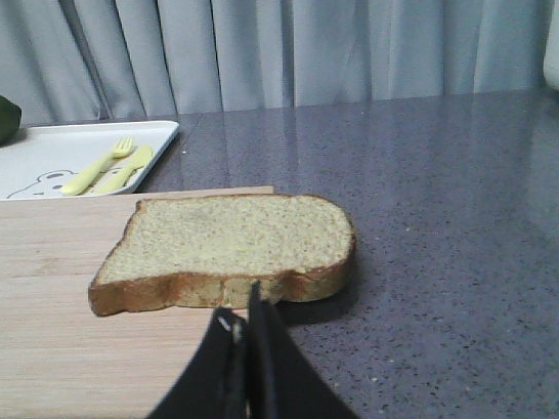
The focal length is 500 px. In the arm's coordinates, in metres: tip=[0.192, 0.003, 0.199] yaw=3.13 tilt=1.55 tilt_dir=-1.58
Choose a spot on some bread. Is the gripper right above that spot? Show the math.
Bread: pixel (187, 251)
Where the gripper would land: below the picture
Gap right in the picture: about -0.037 m
Gap up in the picture: about 0.161 m
Picture right, in the arm's axes = (cos(yaw), sin(yaw)) = (cos(3.13), sin(3.13)) = (-1.000, 0.012)
Picture up, in the arm's axes = (-sin(yaw), cos(yaw)) = (-0.012, -1.000)
Move = gap right * picture right + gap up * picture up = -0.037 * (-1.000, 0.012) + 0.161 * (-0.012, -1.000) = (0.035, -0.161) m
Goal = tip + move = (0.192, 0.003) + (0.035, -0.161) = (0.227, -0.158) m
Length of the move = sqrt(0.035^2 + (-0.161)^2) = 0.165 m
Lined up (within 0.02 m)? 0.165 >= 0.02, so no
